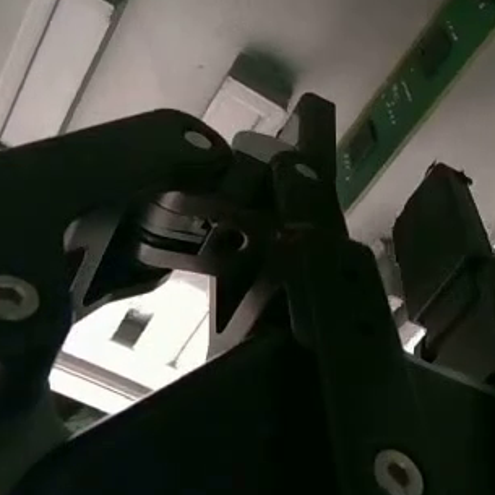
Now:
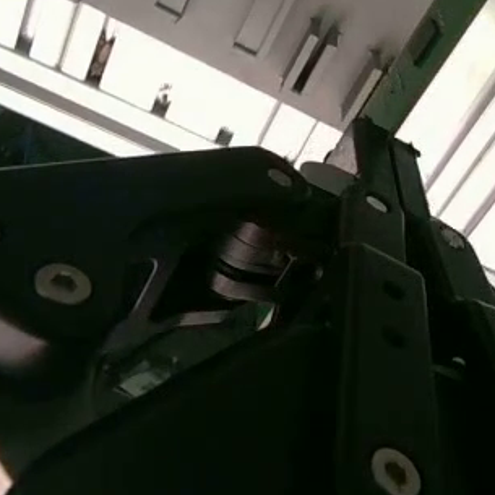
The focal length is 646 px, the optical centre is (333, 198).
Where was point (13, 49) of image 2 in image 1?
out of view
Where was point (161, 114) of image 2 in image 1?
hidden
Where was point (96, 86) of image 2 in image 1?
out of view
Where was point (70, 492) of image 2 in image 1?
on the gripper
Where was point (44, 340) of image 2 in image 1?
on the gripper
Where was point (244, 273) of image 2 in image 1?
moved
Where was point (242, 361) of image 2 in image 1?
on the gripper
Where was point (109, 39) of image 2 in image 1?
out of view
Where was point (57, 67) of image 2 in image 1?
out of view
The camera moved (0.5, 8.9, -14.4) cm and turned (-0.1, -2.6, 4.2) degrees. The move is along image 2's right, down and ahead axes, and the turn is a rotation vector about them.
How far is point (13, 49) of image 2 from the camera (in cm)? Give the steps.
Same point in image 1: out of view, so can't triangulate
Estimated depth ~ 35.4 cm
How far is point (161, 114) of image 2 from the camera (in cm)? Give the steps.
Same point in image 1: hidden, so can't triangulate
Estimated depth ~ 37.1 cm
